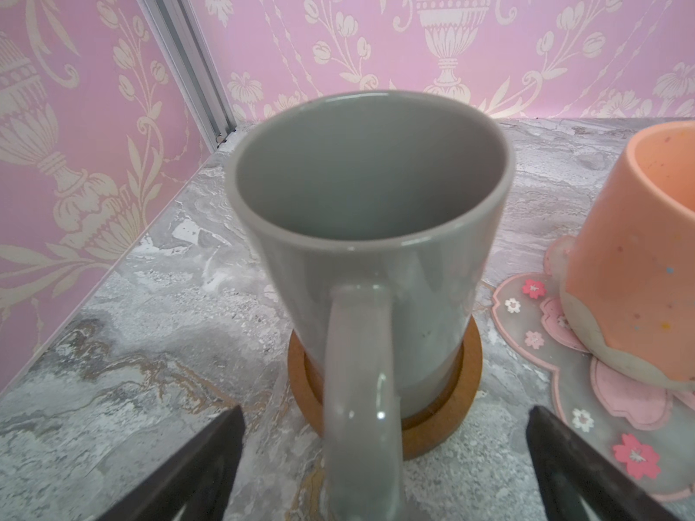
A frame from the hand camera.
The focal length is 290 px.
### Does the direction the gripper faces take it within 0.86 inches of the brown disc? Answer in JSON.
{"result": false}

### fingers to the grey-green mug at pixel (369, 181) how far
In inches, please. A rough figure will do. Answer in JSON.
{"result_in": 3}

### Measure how far the peach mug at pixel (684, 281) is from the gripper's fingertips. In inches, please. A rough figure will do. Answer in JSON.
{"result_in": 5}

### For this image, determine the depth of the brown disc. In inches, please. A rough figure will do. Answer in JSON.
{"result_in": 5}

